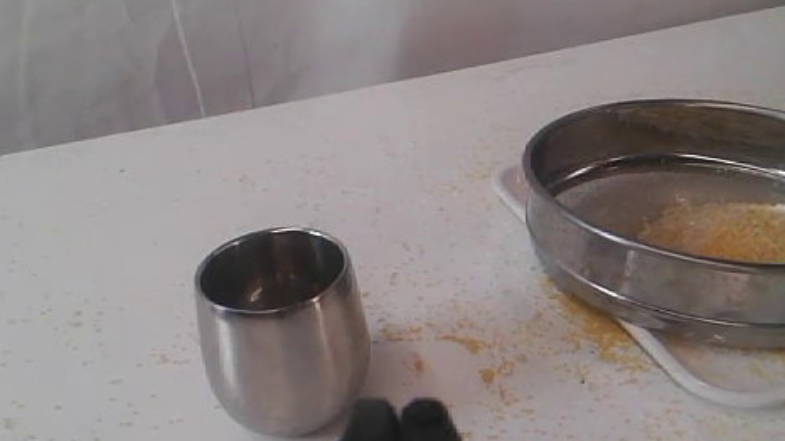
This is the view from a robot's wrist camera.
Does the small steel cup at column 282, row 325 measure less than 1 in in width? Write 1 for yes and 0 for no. 0
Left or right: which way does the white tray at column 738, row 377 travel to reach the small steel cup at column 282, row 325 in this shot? Left.
